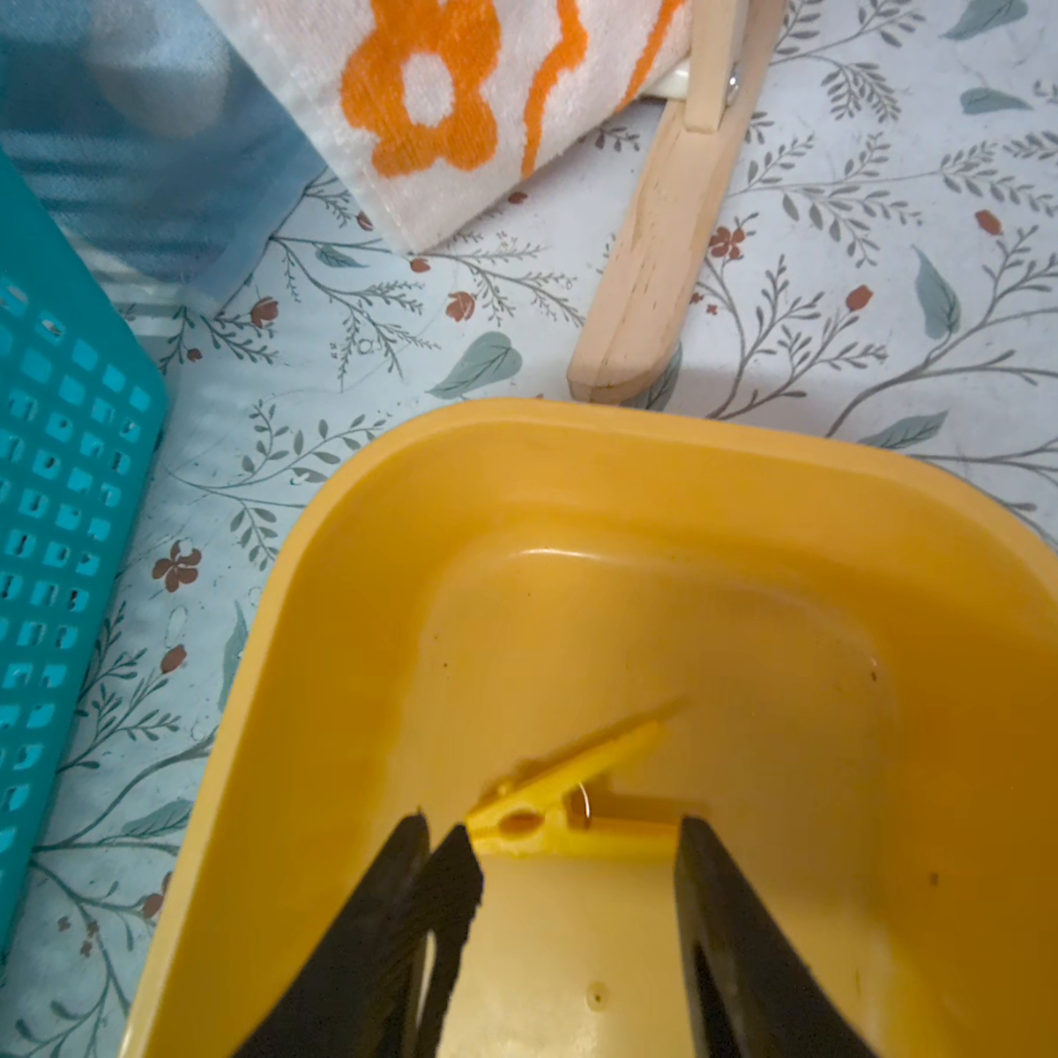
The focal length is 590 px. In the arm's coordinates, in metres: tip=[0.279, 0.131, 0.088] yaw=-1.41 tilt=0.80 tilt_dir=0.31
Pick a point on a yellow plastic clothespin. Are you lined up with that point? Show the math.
Yellow plastic clothespin: pixel (538, 817)
Spot straight below the gripper: (593, 807)
Error right in the image ≈ -0.015 m
Error up in the image ≈ -0.003 m
Image right, in the arm's axes = (cos(yaw), sin(yaw)) = (cos(-1.41), sin(-1.41)) = (0.160, -0.987)
Image up, in the arm's axes = (-sin(yaw), cos(yaw)) = (0.987, 0.160)
Move = error right * image right + error up * image up = -0.015 * (0.160, -0.987) + (-0.003) * (0.987, 0.160) = (-0.005, 0.014) m
Target = tip + move = (0.279, 0.131) + (-0.005, 0.014) = (0.274, 0.145) m
Distance to move = sqrt((-0.005)^2 + 0.014^2) = 0.015 m
Lined up (within 0.02 m)? 0.015 < 0.02, so yes
